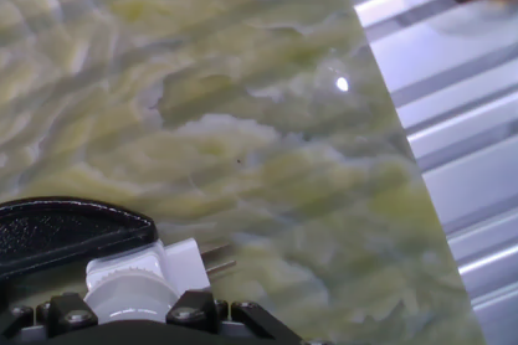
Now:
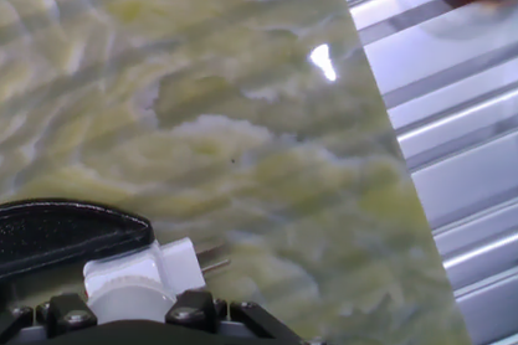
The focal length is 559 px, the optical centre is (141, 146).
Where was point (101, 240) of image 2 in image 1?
[103, 239]
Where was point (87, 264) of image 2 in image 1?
[90, 263]
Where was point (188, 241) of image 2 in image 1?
[192, 241]
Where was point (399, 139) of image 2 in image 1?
[409, 139]
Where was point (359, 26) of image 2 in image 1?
[365, 24]
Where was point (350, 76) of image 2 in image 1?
[357, 74]
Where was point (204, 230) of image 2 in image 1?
[210, 232]
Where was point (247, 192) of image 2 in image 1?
[253, 193]
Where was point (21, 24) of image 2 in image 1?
[25, 25]
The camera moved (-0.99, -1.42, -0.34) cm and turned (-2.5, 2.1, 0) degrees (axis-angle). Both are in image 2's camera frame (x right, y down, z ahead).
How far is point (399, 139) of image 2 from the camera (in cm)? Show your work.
In image 1: (409, 139)
Lens distortion: small
Without the rotation = (409, 139) rotated by (2.5, -2.1, 0) degrees = (385, 115)
Shift in y = 115 - 139 = -24 px
Pixels from centre = 115 - 146 = -31 px
Depth = (focal length · move down - pixels from centre · move ahead) / shift = (559 · (-1.42) - (-31) · (-0.34)) / (-24) = (-793.78 - 10.54) / (-24) = -804.32 / (-24) = 33.5 cm
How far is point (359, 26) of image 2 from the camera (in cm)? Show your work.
In image 1: (365, 24)
Lens distortion: small
Without the rotation = (365, 24) rotated by (2.5, -2.1, 0) degrees = (344, 0)
Shift in y = 0 - 26 = -26 px
Pixels from centre = 0 - 146 = -146 px
Depth = (focal length · move down - pixels from centre · move ahead) / shift = (559 · (-1.42) - (-146) · (-0.34)) / (-26) = (-793.78 - 49.64) / (-26) = -843.42 / (-26) = 32.4 cm
